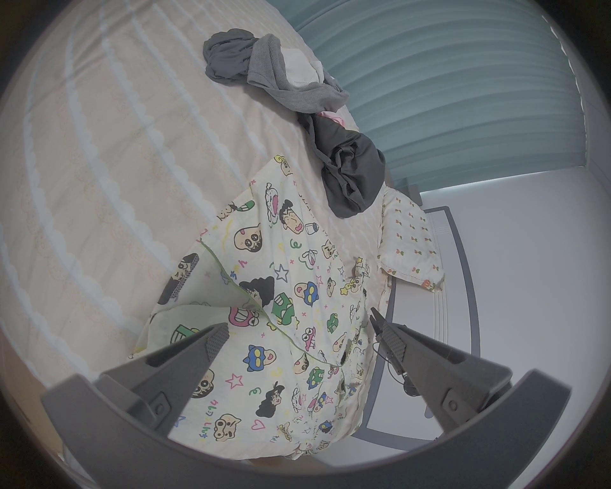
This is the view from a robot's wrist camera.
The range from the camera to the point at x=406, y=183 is 131.6 centimeters.
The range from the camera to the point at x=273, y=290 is 22.5 centimeters.
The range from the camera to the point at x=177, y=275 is 15.0 centimeters.
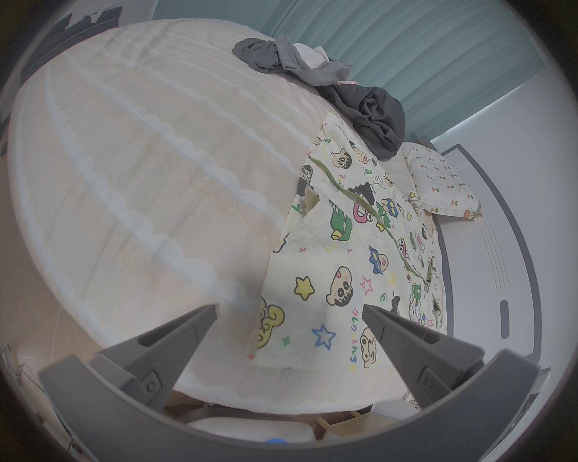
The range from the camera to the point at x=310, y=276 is 14.2 centimeters.
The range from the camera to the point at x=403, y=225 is 31.0 centimeters.
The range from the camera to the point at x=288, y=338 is 11.2 centimeters.
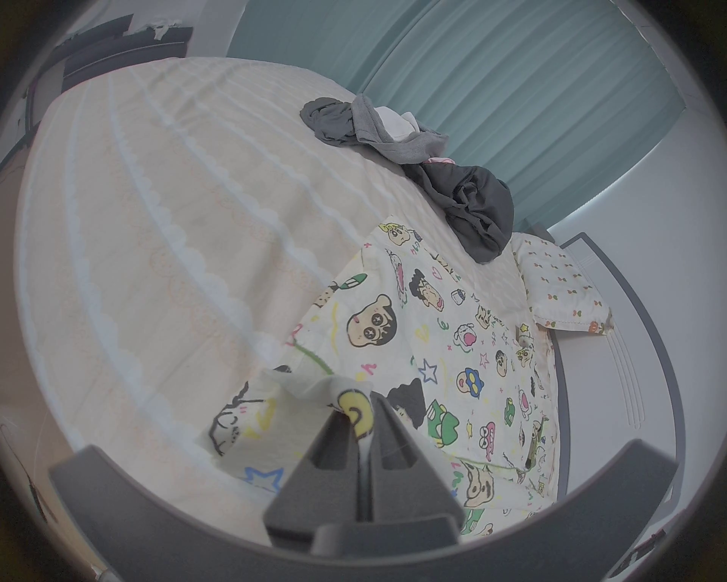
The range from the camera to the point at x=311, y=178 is 23.2 centimeters.
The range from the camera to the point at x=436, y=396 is 17.3 centimeters.
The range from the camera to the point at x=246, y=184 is 17.1 centimeters.
